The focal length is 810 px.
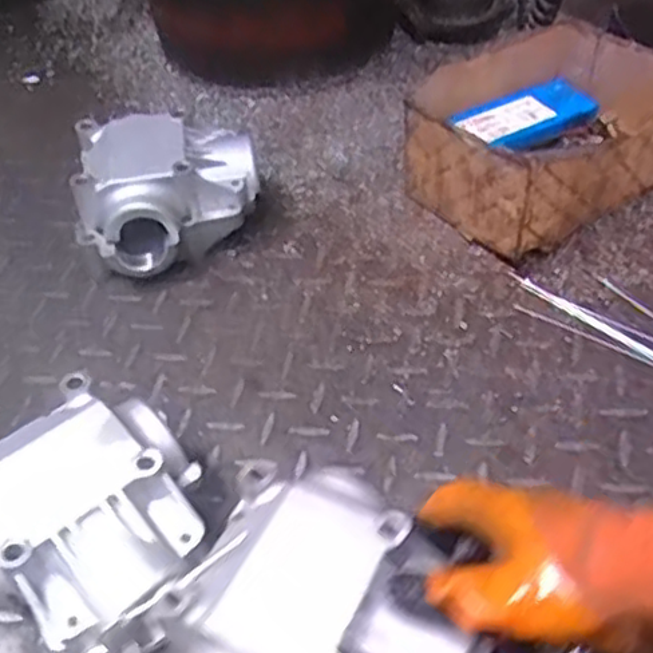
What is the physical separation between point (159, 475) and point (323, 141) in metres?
0.445

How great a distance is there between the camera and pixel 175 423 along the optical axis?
0.582 m

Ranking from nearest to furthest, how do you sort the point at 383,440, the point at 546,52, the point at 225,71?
the point at 383,440
the point at 546,52
the point at 225,71

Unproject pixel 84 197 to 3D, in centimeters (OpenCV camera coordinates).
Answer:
(-19.1, -10.2, 64.7)

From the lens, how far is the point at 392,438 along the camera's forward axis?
1.818 ft

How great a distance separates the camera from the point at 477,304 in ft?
2.074

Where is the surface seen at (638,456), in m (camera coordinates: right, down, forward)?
(0.204, 0.085, 0.524)

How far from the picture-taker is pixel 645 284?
63.4 centimetres

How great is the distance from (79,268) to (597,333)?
16.78 inches

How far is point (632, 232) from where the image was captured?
2.214 ft

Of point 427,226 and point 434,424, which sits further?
point 427,226

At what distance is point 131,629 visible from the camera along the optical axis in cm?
41.9

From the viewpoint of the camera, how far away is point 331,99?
2.788 feet

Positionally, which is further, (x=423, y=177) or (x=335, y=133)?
(x=335, y=133)

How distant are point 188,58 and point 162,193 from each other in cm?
30.5

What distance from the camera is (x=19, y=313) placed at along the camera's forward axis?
66.4 centimetres

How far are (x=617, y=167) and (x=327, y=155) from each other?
277mm

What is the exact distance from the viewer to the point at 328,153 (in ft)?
2.562

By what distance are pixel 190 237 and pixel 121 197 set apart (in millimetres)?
65

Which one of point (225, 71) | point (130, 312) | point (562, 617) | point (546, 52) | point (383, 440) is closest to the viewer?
point (562, 617)

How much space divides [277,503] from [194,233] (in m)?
0.307

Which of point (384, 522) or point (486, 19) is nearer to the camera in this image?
point (384, 522)

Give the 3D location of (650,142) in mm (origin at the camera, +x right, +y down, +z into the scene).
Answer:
(256, -145, 634)
